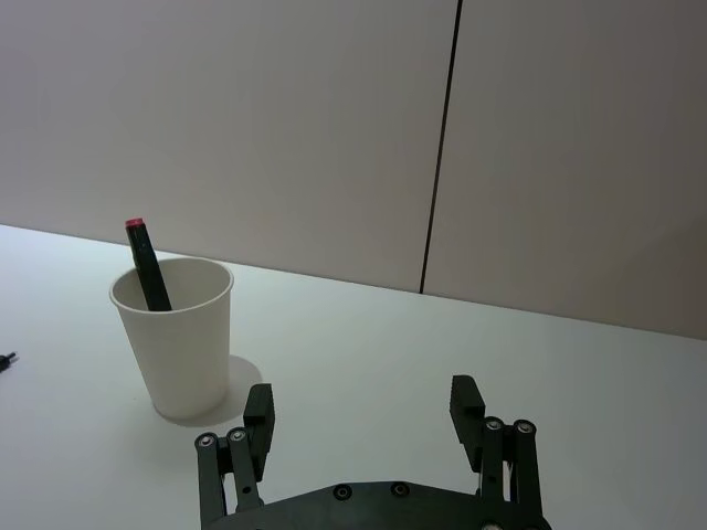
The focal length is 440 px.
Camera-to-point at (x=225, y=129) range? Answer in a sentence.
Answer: The camera is 53 centimetres from the point at (x=225, y=129).
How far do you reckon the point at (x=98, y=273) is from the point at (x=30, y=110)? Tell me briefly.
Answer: About 24 centimetres, straight-line.
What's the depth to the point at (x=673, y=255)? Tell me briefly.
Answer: 46 centimetres, roughly.
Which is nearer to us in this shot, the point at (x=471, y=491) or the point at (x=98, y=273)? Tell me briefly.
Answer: Going with the point at (x=471, y=491).
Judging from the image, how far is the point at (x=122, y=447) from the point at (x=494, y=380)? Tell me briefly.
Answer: ~34 centimetres
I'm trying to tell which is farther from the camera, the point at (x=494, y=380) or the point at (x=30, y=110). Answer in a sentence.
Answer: The point at (x=30, y=110) is the more distant one.
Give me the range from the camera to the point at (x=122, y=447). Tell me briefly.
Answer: Roughly 34 centimetres.
